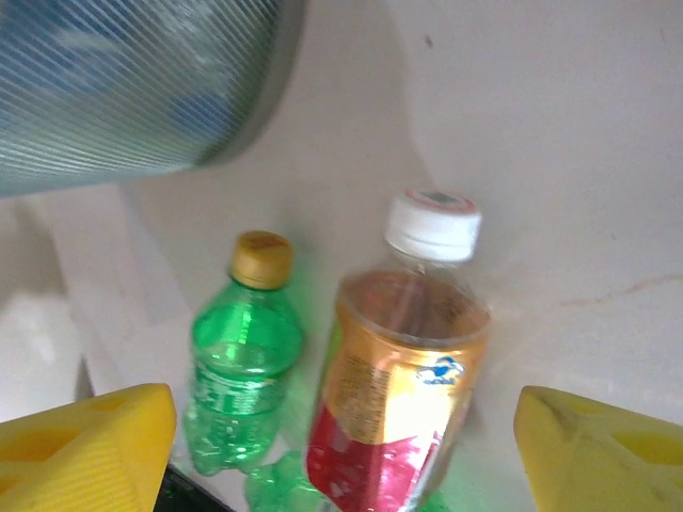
How far are the tips of the gripper jaws from the ribbed white cap, in centimetres? No need to be exact. Leave out the unit. -> 7
What's the along-axis gap between the gripper tips and the yellow-capped green bottle, in centimetres? No need to be exact. Leave out the unit. -> 10
My fingers vs the yellow-capped green bottle: how far apart, left to right, in centimetres? No need to be exact. Leave out the unit. Positive means left. -> 5
